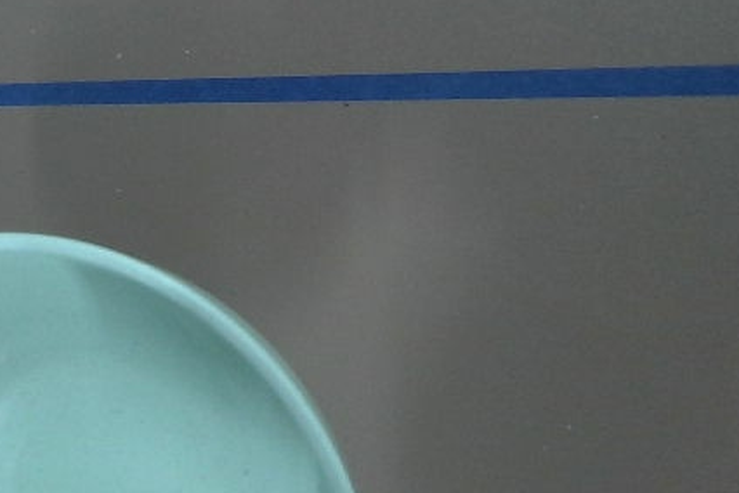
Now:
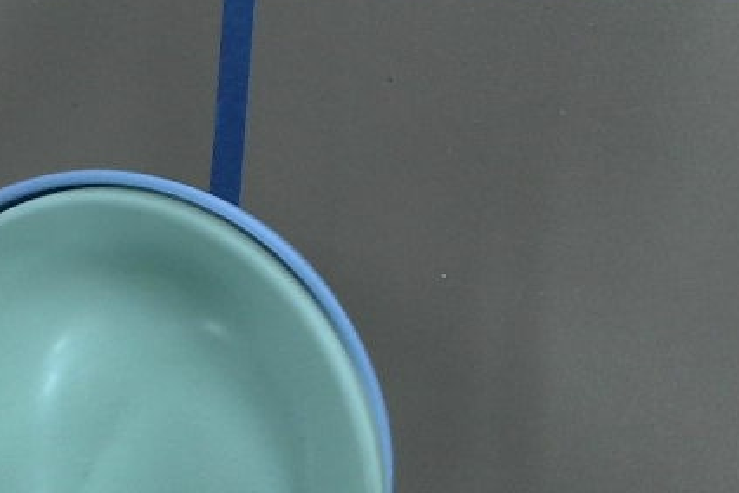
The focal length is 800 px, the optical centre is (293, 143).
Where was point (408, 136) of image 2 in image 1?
[32, 209]
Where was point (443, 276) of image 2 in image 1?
hidden
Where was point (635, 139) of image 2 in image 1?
[162, 206]
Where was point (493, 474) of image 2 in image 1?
hidden
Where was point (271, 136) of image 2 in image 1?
out of view
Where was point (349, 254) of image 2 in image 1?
out of view
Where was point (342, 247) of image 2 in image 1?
out of view
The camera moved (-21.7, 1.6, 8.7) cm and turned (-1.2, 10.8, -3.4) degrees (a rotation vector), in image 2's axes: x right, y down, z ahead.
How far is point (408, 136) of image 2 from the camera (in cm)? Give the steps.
Match in image 1: (32, 209)
Lens distortion: small
With the camera's turn undone = (32, 209) rotated by (1.2, -10.8, 3.4) degrees = (-151, 175)
Disparity in x = -151 − 408 = -559 px
Pixels from centre = -151 − 293 = -444 px
Depth = (focal length × move right − pixels from centre × move ahead) ÷ disparity = (800 × (-21.7) − (-444) × 8.7) ÷ (-559) = (-17360 − (-3862.8)) ÷ (-559) = -13497.2 ÷ (-559) = 24.1 cm
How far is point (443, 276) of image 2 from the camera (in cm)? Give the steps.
Match in image 1: hidden, so can't triangulate
Depth ≈ 24.0 cm
